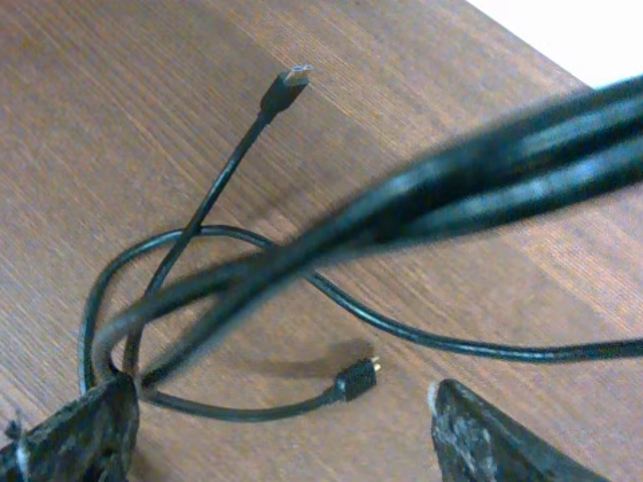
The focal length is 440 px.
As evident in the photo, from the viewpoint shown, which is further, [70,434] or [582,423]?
[582,423]

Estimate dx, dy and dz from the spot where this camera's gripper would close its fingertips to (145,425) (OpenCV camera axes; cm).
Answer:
(-7.9, 5.6, 11.3)

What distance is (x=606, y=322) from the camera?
0.26 meters

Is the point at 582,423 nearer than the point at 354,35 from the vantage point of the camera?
Yes

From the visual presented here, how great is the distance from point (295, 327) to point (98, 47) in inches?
8.93

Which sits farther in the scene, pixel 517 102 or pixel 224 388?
pixel 517 102

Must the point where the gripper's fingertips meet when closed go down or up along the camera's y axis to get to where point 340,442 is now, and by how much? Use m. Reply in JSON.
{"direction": "down", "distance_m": 0.066}

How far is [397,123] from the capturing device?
0.952 feet

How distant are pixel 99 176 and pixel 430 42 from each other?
0.806 ft

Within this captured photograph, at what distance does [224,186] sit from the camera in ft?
0.84

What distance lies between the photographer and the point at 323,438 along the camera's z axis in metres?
0.22

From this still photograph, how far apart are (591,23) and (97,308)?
1.172 ft

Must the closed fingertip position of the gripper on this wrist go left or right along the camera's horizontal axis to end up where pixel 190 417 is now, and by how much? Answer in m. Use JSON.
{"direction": "left", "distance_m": 0.058}

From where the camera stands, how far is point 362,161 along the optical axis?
0.908 ft

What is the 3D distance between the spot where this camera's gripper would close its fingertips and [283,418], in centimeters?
13.6

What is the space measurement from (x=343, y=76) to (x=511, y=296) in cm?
17.7

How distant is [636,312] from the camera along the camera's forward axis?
10.50 inches

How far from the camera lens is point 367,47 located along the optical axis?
0.31 metres

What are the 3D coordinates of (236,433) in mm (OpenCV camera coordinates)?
(-42, 95, 212)

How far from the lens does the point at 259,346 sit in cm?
22.8

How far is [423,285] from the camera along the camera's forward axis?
25.4cm

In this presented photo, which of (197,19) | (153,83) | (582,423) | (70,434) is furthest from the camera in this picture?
(197,19)

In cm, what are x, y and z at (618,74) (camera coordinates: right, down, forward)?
(20.3, -11.5, 31.2)

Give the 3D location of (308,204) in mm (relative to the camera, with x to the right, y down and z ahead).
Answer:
(-8, -22, 261)

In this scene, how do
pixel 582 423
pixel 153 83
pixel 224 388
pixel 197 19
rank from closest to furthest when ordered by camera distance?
1. pixel 224 388
2. pixel 582 423
3. pixel 153 83
4. pixel 197 19

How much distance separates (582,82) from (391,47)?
140 millimetres

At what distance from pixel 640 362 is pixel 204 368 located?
24.2 cm
